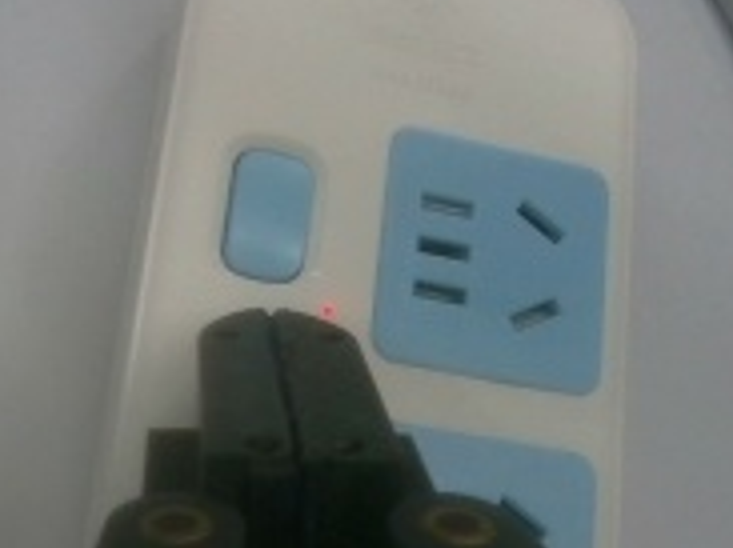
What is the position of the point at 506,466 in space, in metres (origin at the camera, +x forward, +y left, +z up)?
(0.123, -0.018, -0.026)

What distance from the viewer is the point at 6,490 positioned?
0.409 ft

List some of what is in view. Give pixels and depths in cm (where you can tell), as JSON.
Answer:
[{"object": "power strip", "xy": [406, 30], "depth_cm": 13.5}, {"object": "blue socket", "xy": [494, 258], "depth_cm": 13.0}, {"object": "tiny red light", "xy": [330, 314]}, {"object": "small blue switch", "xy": [266, 214], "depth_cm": 12.0}]

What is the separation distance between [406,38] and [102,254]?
58 millimetres

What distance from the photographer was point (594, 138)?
0.465 ft

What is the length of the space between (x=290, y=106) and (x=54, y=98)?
4.5 centimetres

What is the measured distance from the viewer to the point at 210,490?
2.91 inches

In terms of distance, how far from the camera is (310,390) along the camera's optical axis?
8.4cm

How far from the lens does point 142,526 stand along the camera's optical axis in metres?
0.067

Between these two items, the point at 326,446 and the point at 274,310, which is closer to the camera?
the point at 326,446

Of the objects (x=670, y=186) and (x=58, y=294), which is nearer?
(x=58, y=294)

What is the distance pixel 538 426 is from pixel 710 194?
0.274 feet

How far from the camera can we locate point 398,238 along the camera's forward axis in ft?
0.413

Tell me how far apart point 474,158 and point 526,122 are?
0.011 meters

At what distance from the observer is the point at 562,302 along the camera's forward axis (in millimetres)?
132

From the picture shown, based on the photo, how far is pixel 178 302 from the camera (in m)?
0.113

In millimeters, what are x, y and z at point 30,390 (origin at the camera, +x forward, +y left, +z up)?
(130, 53, -18)

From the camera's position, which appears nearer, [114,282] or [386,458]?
[386,458]
